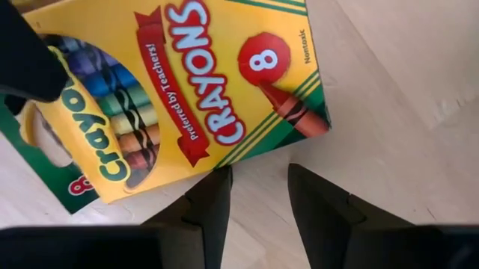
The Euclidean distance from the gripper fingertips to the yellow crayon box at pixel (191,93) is 4.9 centimeters.
